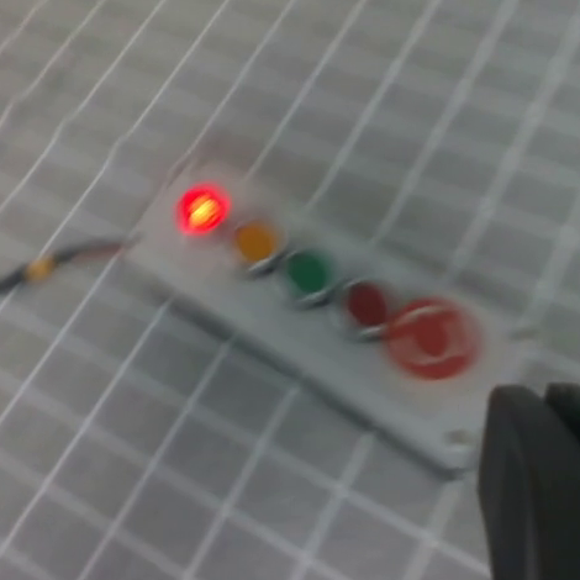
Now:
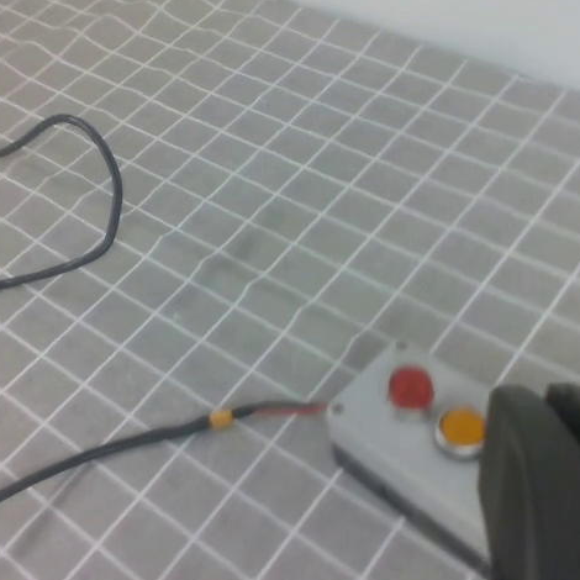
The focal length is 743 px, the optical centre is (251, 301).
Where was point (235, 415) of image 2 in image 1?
[57, 261]
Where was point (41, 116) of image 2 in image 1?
out of view
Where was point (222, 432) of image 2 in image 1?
[45, 280]
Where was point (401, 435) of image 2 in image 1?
[198, 256]
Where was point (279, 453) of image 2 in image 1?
[102, 295]
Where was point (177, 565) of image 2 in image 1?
[6, 418]
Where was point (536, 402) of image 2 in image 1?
on the gripper
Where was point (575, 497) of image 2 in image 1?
on the gripper
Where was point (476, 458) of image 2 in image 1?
[270, 268]
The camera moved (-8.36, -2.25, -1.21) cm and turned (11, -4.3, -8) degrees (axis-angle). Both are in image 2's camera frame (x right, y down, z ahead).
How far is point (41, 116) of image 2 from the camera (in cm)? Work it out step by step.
In image 1: out of view, so can't triangulate
Depth: about 76.3 cm
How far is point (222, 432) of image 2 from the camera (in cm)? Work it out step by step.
In image 1: (45, 280)
Lens distortion: small
Without the rotation = (45, 280) rotated by (-11, 4.3, 8) degrees = (97, 398)
Disparity in x = 97 - 222 = -125 px
Pixels from centre = 97 - 251 = -154 px
Depth = (focal length * move right - pixels from centre * move ahead) / disparity = (743 * (-8.36) - (-154) * (-1.21)) / (-125) = (-6211.48 - 186.34) / (-125) = -6397.82 / (-125) = 51.2 cm
